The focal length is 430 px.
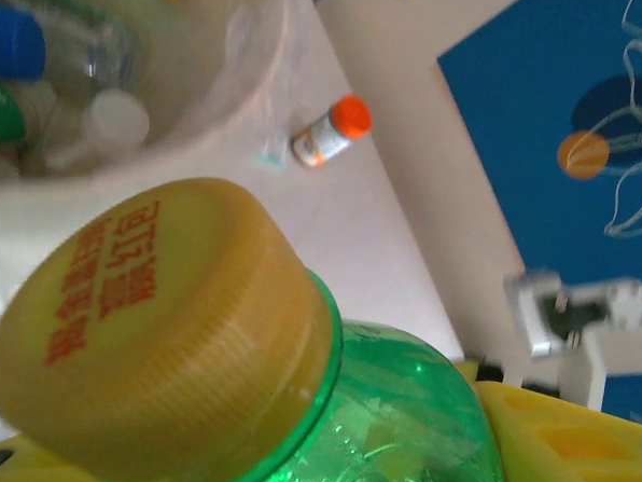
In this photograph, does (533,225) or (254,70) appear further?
(533,225)

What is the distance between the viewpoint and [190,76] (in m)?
0.266

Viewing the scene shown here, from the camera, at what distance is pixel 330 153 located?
0.563 metres

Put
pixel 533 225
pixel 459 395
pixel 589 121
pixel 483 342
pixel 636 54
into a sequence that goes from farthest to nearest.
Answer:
pixel 483 342 > pixel 533 225 > pixel 589 121 > pixel 636 54 > pixel 459 395

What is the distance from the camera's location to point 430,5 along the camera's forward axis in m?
0.644

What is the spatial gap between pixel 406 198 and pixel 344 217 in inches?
7.15

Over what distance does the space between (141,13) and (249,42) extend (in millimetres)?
96

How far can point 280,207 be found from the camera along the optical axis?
1.791 ft

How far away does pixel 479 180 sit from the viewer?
0.660 meters

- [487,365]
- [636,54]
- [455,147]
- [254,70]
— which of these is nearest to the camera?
[254,70]

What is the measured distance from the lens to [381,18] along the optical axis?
2.307ft

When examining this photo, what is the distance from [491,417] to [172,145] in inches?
4.97

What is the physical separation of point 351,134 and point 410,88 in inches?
9.57

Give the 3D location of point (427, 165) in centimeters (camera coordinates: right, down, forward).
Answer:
(18.0, -12.8, 71.5)

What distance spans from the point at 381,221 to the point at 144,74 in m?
0.451

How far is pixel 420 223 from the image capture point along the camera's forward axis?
75.1 cm

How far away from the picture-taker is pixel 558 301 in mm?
204

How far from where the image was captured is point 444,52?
0.647 m

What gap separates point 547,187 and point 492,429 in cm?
61.2

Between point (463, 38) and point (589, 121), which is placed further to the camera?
point (463, 38)

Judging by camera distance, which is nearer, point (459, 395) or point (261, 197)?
point (459, 395)

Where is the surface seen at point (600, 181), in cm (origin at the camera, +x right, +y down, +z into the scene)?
(37.0, -7.8, 54.9)

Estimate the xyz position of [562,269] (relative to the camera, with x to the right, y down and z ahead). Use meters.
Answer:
(0.355, 0.041, 0.610)
